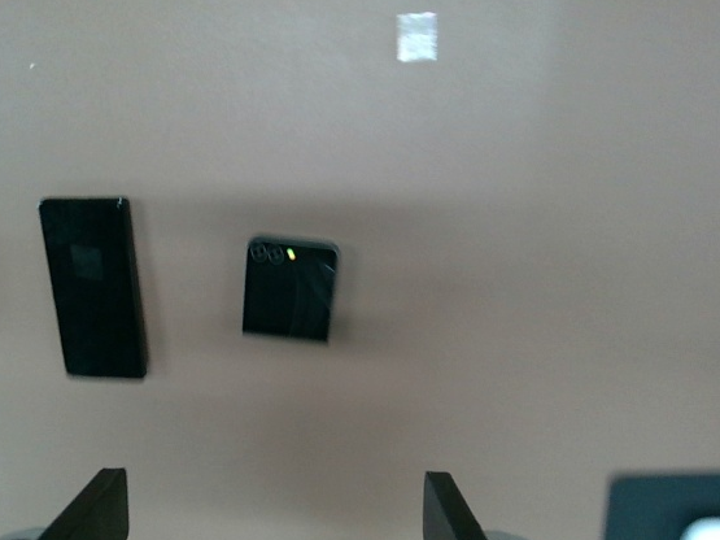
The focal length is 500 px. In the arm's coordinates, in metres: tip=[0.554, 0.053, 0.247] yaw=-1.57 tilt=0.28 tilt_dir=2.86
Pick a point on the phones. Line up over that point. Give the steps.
Phones: at (289, 291)
Spot straight below the gripper: (318, 266)
Offset right in the image: about -0.022 m
Offset up in the image: about -0.020 m
Image right, in the arm's axes = (cos(yaw), sin(yaw)) = (cos(-1.57), sin(-1.57)) = (0.001, -1.000)
Image up, in the arm's axes = (-sin(yaw), cos(yaw)) = (1.000, 0.001)
Move = offset right * image right + offset up * image up = -0.022 * (0.001, -1.000) + (-0.020) * (1.000, 0.001) = (-0.020, 0.022) m
Goal = tip + move = (0.554, 0.053) + (-0.020, 0.022) = (0.534, 0.075) m
Length of the move = sqrt((-0.020)^2 + 0.022^2) = 0.030 m
Lined up to begin with (within 0.02 m)? 0.030 >= 0.02, so no
